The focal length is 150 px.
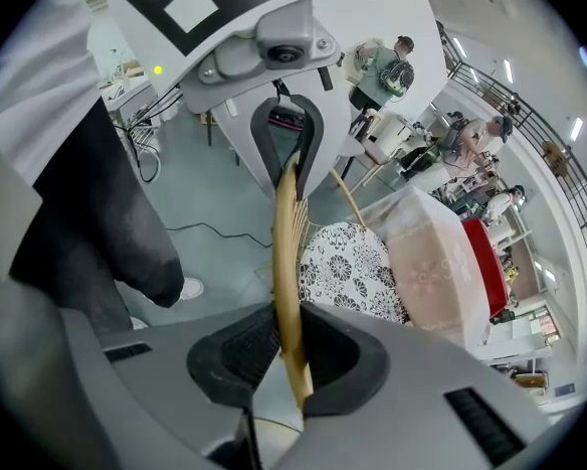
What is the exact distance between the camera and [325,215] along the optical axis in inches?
45.82

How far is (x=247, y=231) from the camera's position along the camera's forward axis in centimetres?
85.7

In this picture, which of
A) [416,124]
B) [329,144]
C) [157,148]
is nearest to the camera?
[329,144]

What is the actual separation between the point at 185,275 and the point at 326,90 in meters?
0.85

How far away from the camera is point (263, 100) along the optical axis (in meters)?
0.07

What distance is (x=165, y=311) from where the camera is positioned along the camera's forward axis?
54.3 centimetres

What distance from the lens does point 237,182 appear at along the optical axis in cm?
96.9

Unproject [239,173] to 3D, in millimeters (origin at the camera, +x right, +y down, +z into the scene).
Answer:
(-388, -441, 1006)

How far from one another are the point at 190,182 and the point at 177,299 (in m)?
0.71

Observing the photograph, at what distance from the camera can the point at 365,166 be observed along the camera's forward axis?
1.83 metres

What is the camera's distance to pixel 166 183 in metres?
0.78

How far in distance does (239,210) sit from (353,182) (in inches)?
49.13

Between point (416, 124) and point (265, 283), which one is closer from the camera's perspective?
point (265, 283)

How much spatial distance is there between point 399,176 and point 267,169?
2.95m

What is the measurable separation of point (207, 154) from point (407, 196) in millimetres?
1282

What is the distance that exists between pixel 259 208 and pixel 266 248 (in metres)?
0.27

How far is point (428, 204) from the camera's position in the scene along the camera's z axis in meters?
0.45

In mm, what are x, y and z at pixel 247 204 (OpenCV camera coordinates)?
(-292, -191, 929)

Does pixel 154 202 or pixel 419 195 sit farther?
pixel 154 202

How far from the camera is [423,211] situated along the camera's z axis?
42.1 cm

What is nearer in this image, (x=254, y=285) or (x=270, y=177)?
(x=270, y=177)

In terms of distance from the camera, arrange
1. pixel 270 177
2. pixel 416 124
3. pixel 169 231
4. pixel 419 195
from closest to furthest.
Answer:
pixel 270 177, pixel 419 195, pixel 169 231, pixel 416 124

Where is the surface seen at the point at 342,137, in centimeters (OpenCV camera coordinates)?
(3.7, -7.2, 9.7)
